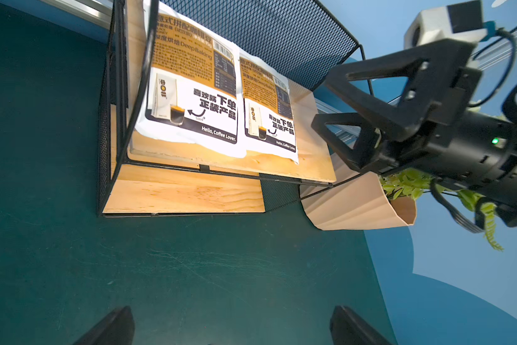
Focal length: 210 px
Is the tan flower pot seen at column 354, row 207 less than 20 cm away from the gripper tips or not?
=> No.
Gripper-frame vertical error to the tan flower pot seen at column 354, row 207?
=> Down 13.6 cm.
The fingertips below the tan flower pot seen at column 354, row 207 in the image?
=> Yes.
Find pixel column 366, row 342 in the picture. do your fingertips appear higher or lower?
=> Higher.
